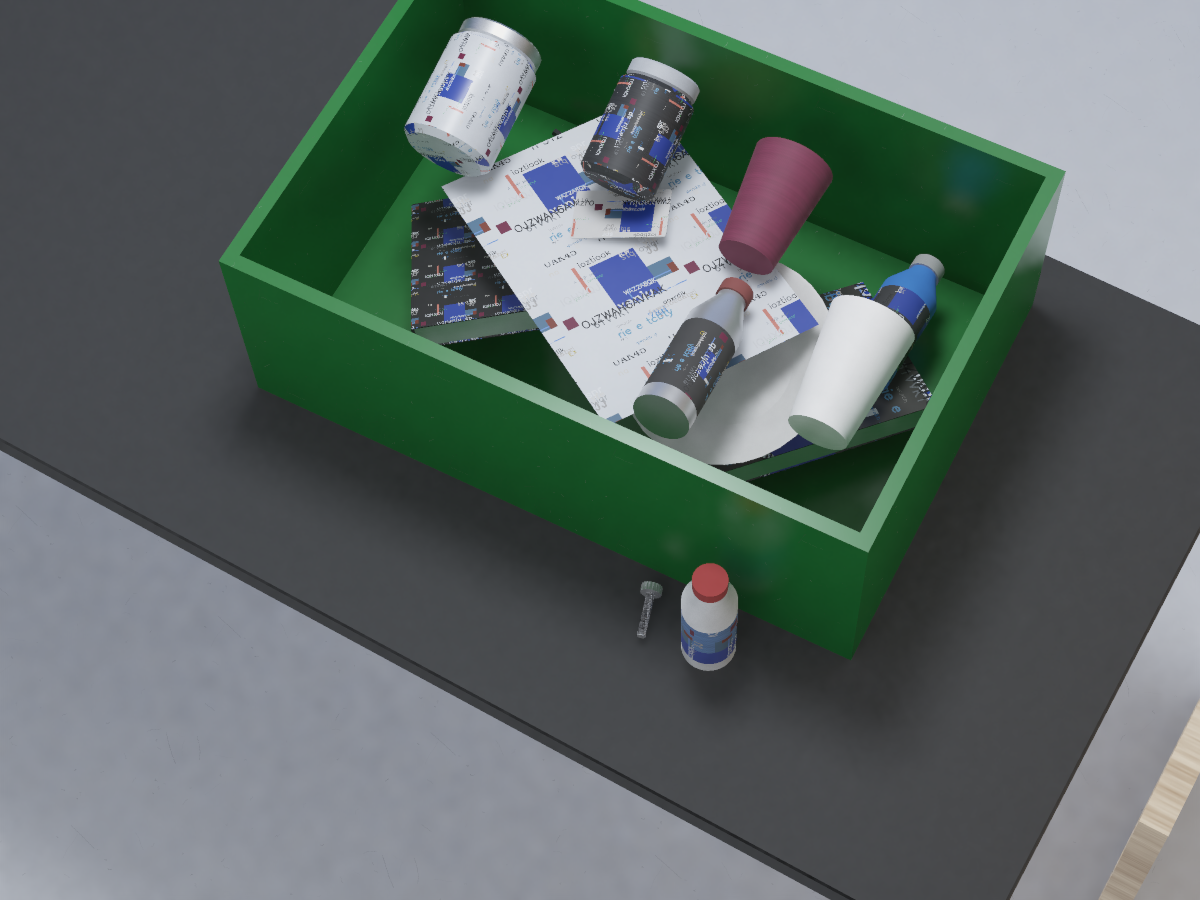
- Report the depth value at the bottle at [694, 362].
- Estimated at 2.02 m.
- How far off is pixel [233, 533] from whoever took this picture?
- Depth: 2.20 m.
- Depth estimate for the cup at [848, 370], please.
- 2.03 m from the camera.
- In this image, is pixel [365, 186] over 5.1 m away from the camera?
- Nope.
- Guess how far pixel [933, 325] is from the lens.
- Approximately 2.27 m.
- what depth is the jar at [473, 97] at
- I'd estimate 2.14 m.
